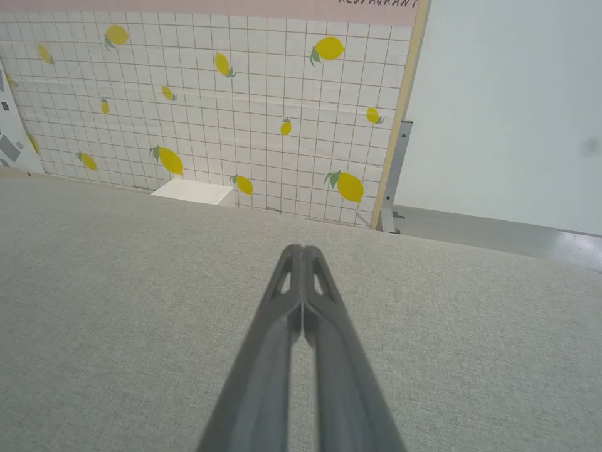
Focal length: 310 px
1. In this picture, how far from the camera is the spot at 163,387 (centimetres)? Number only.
22.6
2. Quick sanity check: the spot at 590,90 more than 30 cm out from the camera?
yes
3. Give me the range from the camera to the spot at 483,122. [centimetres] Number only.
92.7
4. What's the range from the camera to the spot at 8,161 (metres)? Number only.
1.156
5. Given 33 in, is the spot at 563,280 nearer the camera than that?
yes
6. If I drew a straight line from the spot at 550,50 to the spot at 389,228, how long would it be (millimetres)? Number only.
628
